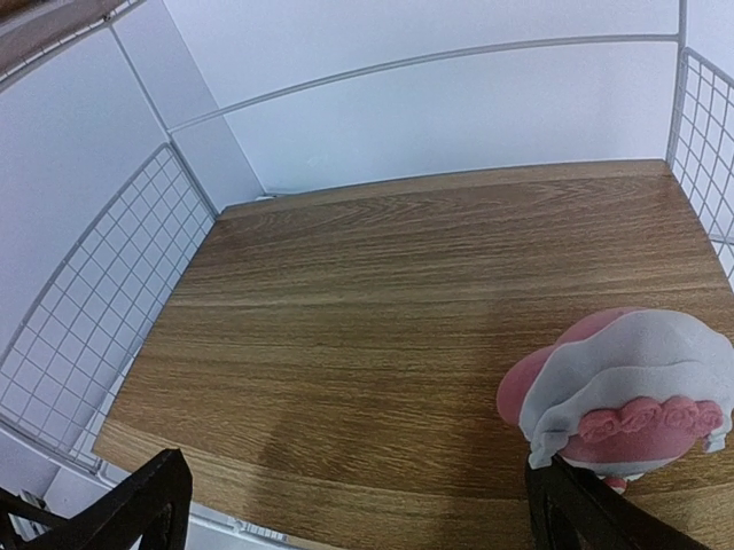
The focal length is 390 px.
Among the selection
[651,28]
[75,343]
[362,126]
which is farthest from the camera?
[362,126]

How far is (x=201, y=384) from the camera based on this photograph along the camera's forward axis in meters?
0.17

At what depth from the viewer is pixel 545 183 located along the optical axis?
0.600 ft

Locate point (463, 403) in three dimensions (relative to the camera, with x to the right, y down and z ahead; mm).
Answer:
(35, 43, 124)

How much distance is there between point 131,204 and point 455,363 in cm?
19.2

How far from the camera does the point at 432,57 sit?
445 millimetres

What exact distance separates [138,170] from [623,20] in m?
0.47

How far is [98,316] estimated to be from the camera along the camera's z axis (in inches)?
6.89

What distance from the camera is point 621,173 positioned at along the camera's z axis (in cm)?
17.0

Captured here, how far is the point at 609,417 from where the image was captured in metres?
0.06

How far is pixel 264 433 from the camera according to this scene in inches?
5.51

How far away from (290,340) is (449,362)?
69mm

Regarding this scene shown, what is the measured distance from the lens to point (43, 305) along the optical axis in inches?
5.66

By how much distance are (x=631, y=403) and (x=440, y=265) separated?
11.4cm

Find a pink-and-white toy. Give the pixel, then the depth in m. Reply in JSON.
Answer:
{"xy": [625, 395], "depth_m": 0.061}

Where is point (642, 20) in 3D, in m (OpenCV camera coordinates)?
(0.301, -0.272, 0.280)

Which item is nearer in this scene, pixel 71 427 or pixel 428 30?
pixel 71 427

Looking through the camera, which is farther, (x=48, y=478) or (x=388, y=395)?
(x=48, y=478)
